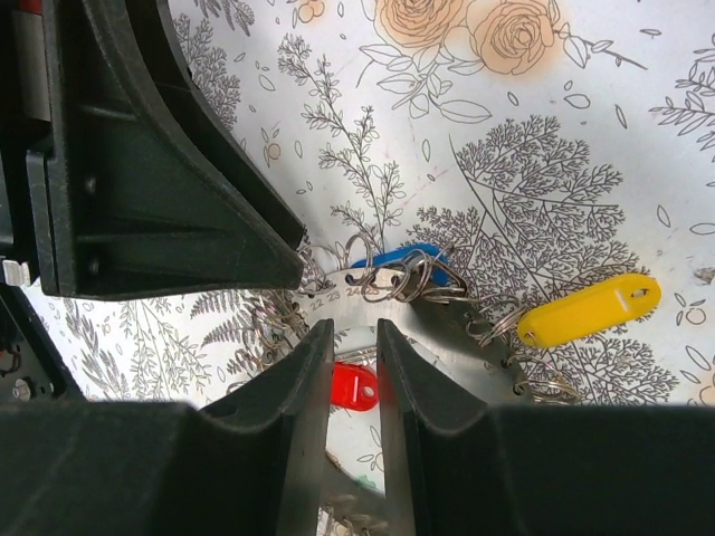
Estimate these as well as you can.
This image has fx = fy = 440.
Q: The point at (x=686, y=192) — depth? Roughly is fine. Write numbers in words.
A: Fourteen centimetres
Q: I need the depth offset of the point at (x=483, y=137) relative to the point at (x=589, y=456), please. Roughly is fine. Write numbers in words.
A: Fourteen centimetres
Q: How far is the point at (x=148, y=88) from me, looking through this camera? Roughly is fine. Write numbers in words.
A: Twelve centimetres
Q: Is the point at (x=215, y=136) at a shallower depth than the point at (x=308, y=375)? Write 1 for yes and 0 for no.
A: 0
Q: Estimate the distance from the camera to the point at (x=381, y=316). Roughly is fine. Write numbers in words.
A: Twenty centimetres
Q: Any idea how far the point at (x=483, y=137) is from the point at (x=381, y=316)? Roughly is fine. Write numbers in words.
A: Nine centimetres
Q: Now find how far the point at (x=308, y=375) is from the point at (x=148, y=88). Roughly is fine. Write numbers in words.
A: Nine centimetres
